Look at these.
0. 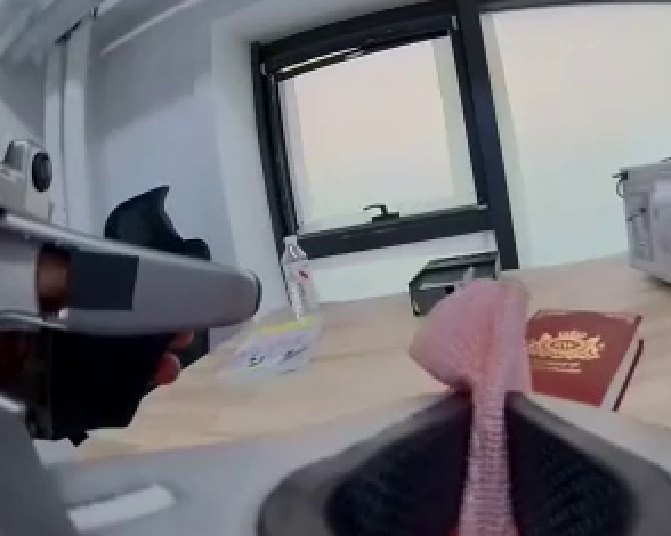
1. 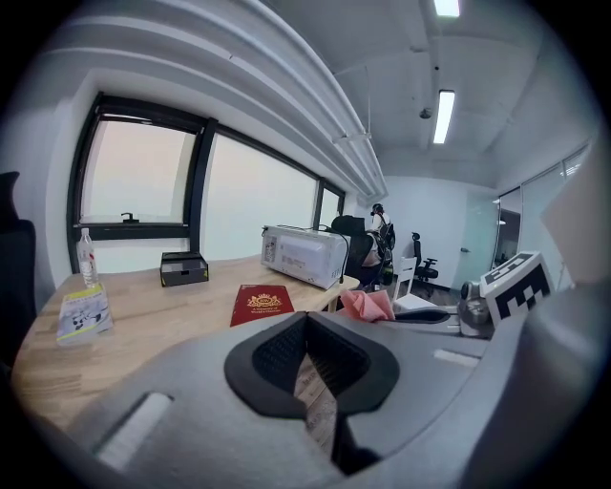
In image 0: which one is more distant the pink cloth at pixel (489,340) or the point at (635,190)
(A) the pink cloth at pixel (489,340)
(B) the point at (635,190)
B
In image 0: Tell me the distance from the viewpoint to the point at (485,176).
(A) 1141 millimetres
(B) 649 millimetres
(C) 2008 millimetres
A
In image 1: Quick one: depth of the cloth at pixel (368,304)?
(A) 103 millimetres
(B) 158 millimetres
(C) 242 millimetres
B
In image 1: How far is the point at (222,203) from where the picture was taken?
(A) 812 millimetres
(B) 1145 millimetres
B
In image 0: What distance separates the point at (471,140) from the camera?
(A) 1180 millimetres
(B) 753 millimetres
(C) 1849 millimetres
A
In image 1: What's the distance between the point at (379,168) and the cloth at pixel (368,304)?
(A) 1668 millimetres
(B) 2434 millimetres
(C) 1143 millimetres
B
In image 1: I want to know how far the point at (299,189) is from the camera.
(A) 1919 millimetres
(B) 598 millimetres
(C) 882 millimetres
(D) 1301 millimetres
A
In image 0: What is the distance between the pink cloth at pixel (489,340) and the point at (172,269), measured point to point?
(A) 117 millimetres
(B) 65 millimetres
A
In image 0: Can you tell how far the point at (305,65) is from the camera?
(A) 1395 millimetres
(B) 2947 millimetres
A
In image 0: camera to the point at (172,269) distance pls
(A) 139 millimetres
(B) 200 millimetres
A
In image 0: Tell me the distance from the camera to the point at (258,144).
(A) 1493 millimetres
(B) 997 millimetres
A
